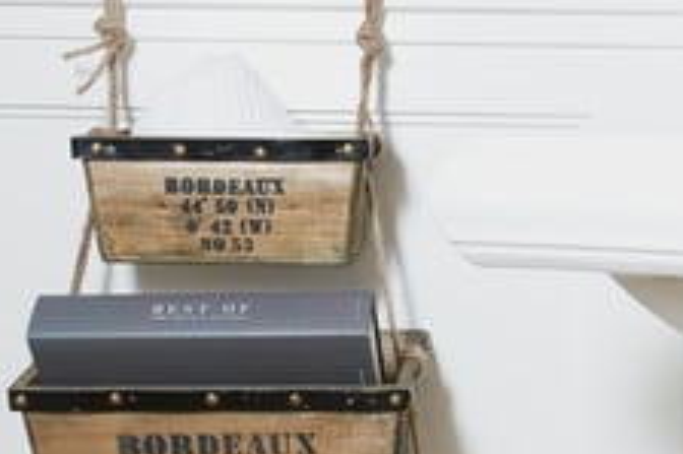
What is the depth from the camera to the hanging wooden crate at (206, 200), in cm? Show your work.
Edge pixels: (88, 199), (369, 203)
Physical size across the view ≈ 26.1 cm
Apparent size = √((369 − 88)² + (203 − 199)²) = 281 px
Focal length ≈ 1710 px
Distance from the camera = focal length × physical size / apparent size = 1710 × 26.1 / 281 = 158.8 cm
